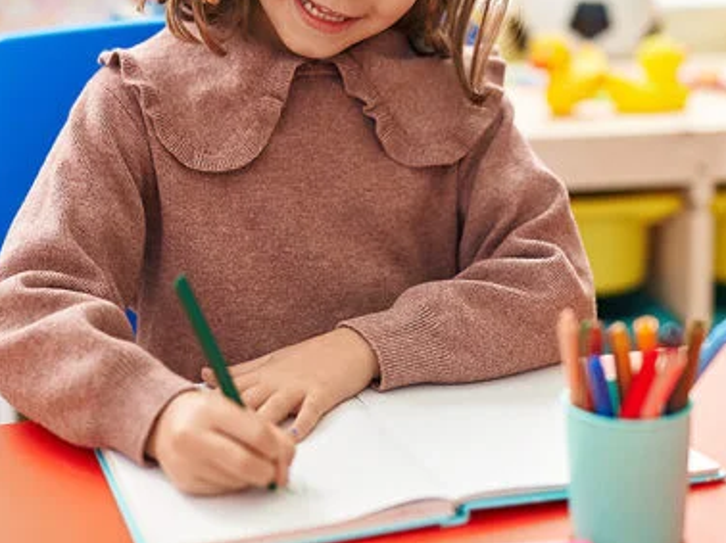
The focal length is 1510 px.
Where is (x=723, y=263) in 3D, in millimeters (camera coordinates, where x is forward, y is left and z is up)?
(2071, -492, 11)

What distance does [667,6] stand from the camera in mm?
2470

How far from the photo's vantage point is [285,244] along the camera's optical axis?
3.43 ft

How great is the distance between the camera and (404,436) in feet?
2.76

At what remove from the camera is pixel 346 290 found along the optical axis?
1056 millimetres

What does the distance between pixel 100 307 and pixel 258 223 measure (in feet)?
0.63

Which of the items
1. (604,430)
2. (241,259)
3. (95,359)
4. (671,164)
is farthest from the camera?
(671,164)

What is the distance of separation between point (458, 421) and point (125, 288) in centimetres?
27

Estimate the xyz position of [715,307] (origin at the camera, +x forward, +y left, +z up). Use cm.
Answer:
(213, -49, -5)

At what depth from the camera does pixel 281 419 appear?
2.81 ft

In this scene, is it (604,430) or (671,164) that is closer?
(604,430)

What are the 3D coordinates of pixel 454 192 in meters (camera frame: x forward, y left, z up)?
(1.09, -0.07, 0.06)

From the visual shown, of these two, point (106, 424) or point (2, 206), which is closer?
point (106, 424)

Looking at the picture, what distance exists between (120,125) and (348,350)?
0.23m

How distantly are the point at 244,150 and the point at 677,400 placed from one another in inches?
16.4

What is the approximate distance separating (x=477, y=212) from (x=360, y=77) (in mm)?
127

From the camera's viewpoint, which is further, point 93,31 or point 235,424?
point 93,31

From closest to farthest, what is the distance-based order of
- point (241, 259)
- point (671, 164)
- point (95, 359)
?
1. point (95, 359)
2. point (241, 259)
3. point (671, 164)

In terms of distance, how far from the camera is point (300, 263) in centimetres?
105

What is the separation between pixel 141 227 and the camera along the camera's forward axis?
3.28ft

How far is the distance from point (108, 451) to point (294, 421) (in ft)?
0.34

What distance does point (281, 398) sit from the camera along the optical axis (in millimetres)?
858

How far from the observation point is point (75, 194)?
0.96 meters
